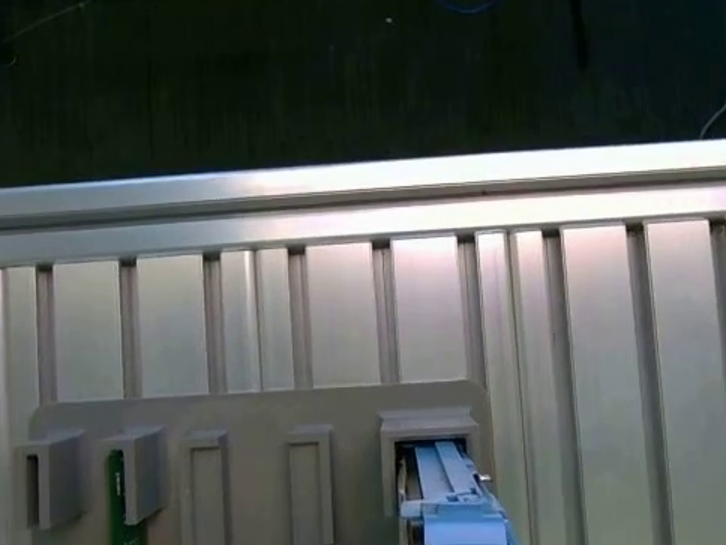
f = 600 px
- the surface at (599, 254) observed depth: 10.6 in
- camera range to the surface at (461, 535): 4.5 in
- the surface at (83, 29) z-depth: 47.8 in
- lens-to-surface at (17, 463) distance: 9.7 in
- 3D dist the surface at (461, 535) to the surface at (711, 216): 8.8 in
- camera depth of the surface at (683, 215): 10.5 in
